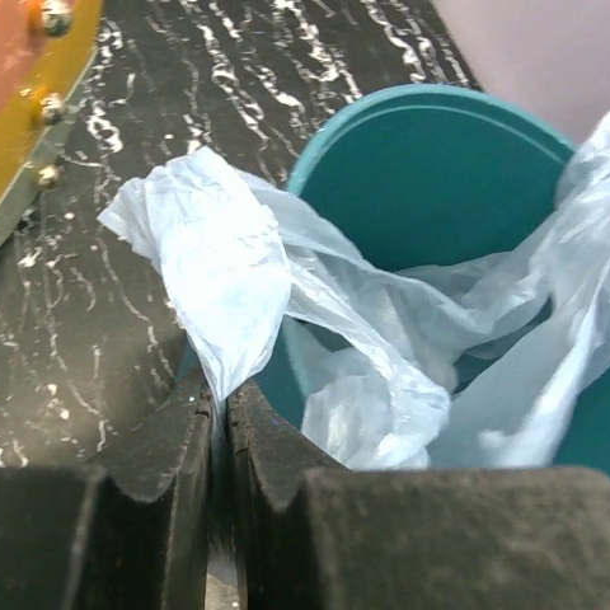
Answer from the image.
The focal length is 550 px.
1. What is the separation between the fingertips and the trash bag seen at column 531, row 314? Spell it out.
two hundred seventeen millimetres
